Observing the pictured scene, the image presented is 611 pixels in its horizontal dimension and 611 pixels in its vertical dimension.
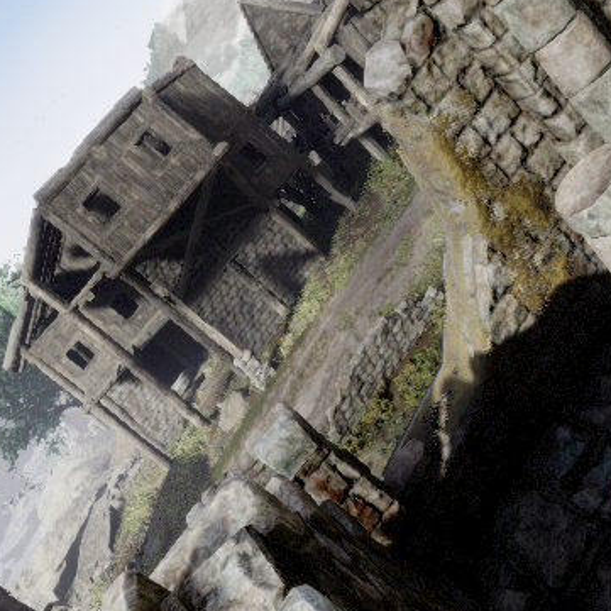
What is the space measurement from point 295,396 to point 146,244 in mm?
6215

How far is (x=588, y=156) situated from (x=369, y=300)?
11.2 metres

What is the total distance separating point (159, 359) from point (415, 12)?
2296 cm

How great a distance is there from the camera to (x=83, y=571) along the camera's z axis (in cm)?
2379

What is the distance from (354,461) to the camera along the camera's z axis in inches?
260

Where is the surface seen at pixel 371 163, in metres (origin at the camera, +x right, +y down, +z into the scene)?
(2.56, -5.66, 20.93)

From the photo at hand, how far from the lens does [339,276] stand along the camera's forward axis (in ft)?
55.2

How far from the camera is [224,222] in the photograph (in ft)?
58.9

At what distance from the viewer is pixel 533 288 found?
638cm

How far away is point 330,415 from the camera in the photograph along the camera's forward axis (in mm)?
12057

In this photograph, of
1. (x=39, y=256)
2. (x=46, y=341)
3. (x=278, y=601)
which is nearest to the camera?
(x=278, y=601)

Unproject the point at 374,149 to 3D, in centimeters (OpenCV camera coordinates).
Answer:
(249, -572, 1928)

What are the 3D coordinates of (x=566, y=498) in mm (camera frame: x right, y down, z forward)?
(2678, 1948, 6088)

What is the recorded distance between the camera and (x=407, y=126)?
19.6 ft

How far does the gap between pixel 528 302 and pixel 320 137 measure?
17.2 m

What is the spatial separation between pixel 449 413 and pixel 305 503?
320cm

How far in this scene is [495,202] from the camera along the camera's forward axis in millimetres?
6089

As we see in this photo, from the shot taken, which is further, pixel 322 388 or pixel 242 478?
pixel 322 388

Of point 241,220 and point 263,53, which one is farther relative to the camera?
point 263,53

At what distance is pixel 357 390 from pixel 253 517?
9625 millimetres

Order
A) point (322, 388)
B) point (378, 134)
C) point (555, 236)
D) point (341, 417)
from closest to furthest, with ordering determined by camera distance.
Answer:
1. point (555, 236)
2. point (341, 417)
3. point (322, 388)
4. point (378, 134)

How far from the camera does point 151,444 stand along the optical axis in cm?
2178
